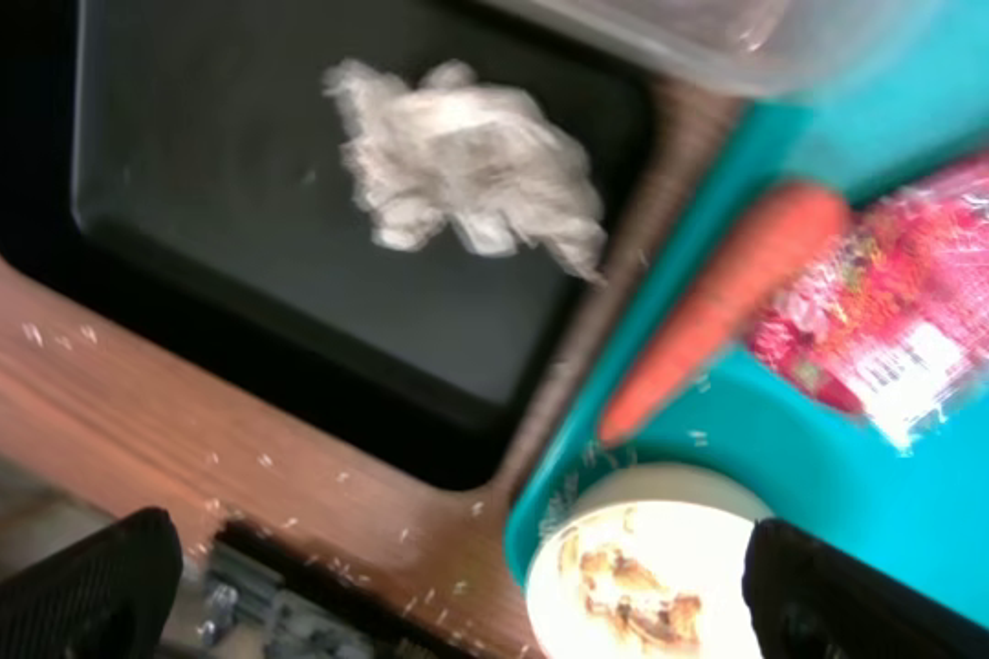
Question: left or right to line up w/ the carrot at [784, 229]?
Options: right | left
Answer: right

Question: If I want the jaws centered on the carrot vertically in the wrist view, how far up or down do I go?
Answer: 17 mm up

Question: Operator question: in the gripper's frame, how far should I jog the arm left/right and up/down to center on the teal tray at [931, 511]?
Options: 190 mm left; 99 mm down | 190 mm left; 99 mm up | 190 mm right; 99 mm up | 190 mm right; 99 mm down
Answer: 190 mm right; 99 mm down

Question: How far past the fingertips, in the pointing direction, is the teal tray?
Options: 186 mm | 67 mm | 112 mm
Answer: 112 mm

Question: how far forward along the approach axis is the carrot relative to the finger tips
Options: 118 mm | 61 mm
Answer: 118 mm

